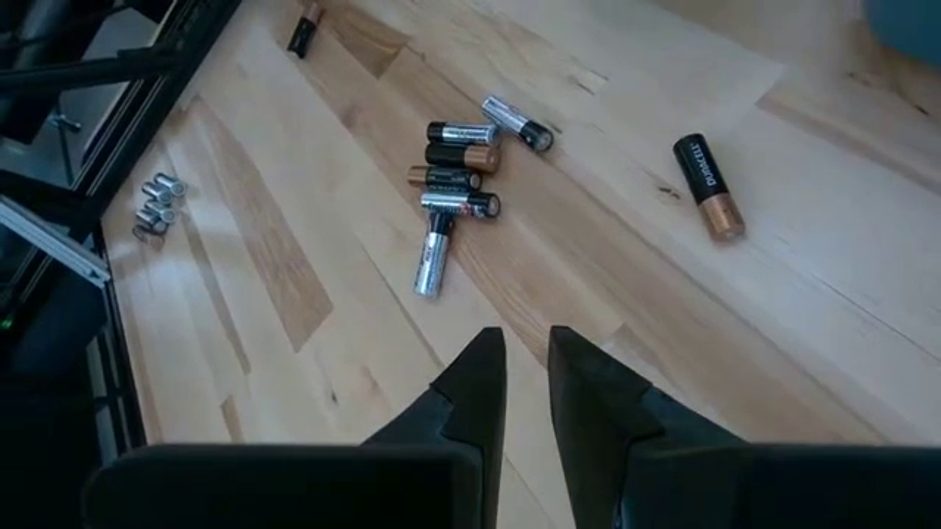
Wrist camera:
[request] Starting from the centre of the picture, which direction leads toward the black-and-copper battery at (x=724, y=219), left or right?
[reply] right
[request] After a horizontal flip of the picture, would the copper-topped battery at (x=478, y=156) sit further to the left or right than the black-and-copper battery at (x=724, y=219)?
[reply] right
